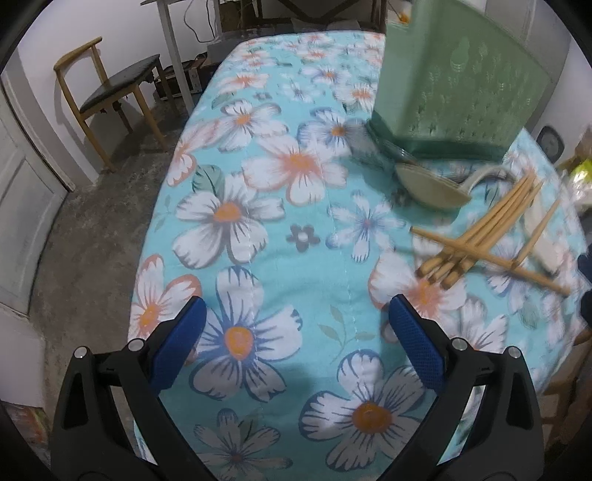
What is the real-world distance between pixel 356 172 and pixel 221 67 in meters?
0.291

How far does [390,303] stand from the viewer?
0.348ft

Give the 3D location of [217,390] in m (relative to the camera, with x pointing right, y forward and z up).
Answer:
(-0.038, 0.085, -0.074)

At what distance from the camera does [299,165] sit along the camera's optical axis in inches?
5.95

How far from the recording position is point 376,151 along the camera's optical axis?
0.543 ft

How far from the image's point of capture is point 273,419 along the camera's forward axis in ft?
0.262

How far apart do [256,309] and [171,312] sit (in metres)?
0.049

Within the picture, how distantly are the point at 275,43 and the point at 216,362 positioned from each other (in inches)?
18.68

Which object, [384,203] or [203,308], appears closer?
[203,308]

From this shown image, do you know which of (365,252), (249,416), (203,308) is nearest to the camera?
(249,416)

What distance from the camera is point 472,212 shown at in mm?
136

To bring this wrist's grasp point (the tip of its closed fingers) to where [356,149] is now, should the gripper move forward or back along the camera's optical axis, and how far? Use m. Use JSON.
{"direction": "forward", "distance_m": 0.034}

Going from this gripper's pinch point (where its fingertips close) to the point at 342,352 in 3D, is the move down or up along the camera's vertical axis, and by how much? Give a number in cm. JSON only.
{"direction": "down", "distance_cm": 2.2}

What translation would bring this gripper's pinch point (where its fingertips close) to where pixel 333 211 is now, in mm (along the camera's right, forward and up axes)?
(22, 5, 50)

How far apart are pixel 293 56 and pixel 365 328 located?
363 millimetres

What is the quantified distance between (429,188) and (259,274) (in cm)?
11.2

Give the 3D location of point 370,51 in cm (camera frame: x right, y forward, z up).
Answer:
(13.3, 29.7, 33.4)

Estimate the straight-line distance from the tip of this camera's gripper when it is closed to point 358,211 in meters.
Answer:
0.063

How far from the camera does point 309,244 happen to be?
12.5 centimetres

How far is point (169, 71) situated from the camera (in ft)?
3.403

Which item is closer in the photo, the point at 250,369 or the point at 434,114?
the point at 250,369

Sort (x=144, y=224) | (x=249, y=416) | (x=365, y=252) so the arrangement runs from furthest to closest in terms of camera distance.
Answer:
(x=144, y=224), (x=365, y=252), (x=249, y=416)

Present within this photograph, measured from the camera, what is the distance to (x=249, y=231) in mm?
127

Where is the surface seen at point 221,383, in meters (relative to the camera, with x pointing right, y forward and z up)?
(-0.036, 0.087, -0.071)

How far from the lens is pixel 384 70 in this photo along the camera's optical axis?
133 mm

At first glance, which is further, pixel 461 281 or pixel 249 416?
pixel 461 281

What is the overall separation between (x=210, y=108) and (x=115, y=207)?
2.854 ft
